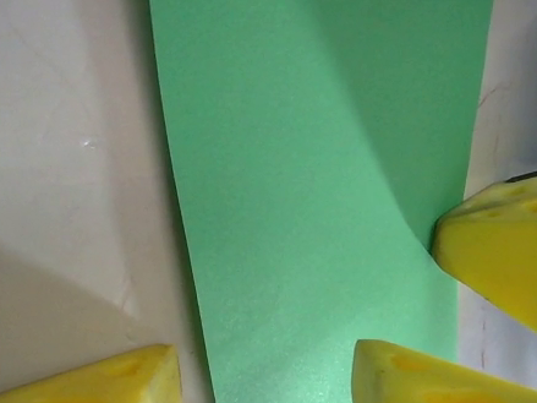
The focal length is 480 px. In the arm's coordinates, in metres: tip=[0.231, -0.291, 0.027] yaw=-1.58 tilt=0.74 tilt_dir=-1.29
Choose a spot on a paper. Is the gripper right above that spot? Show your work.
Paper: at (317, 137)
Spot straight below the gripper: (231, 342)
Gap right in the image ≈ 0.024 m
Gap up in the image ≈ 0.040 m
Image right, in the arm's axes = (cos(yaw), sin(yaw)) = (cos(-1.58), sin(-1.58)) = (-0.009, -1.000)
Image up, in the arm's axes = (-sin(yaw), cos(yaw)) = (1.000, -0.009)
Move = gap right · image right + gap up · image up = 0.024 · (-0.009, -1.000) + 0.040 · (1.000, -0.009) = (0.040, -0.024) m
Target = tip + move = (0.231, -0.291) + (0.040, -0.024) = (0.271, -0.315) m
Distance to move = √(0.040² + (-0.024)²) = 0.047 m
Lined up (within 0.02 m)? 0.047 ≥ 0.02, so no
